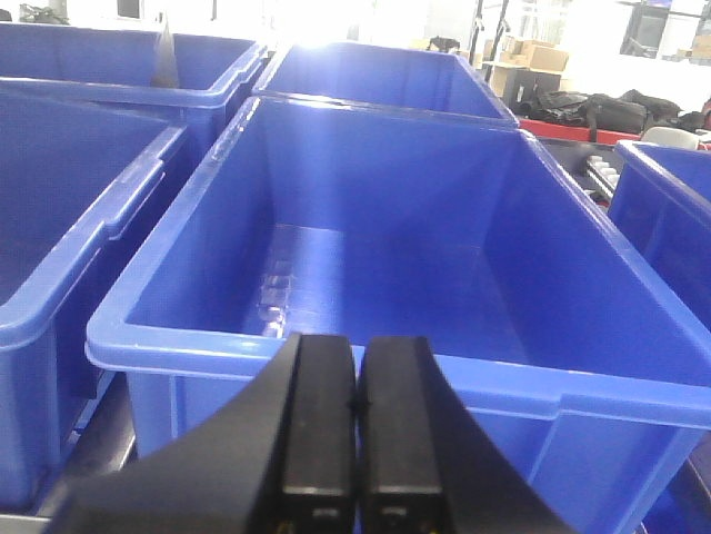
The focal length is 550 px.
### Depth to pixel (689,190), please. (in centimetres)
Around 55.5 centimetres.

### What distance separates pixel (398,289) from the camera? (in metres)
Around 0.641 metres.

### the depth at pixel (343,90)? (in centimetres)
Around 107.1 centimetres.

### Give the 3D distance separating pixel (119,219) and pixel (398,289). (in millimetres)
Around 346 millimetres.

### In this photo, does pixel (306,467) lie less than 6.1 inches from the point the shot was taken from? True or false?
True.

